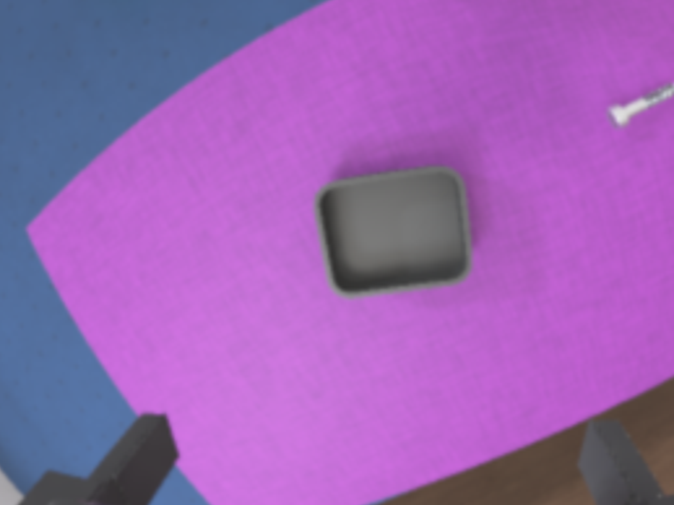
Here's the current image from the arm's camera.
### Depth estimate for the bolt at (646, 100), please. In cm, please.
About 26.1 centimetres.

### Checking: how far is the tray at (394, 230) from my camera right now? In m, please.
About 0.324 metres.

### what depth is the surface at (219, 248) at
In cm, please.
About 35.0 centimetres.

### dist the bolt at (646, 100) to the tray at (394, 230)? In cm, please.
About 21.9 centimetres.

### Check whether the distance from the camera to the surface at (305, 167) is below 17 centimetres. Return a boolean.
False

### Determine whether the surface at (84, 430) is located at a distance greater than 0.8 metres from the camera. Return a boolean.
False

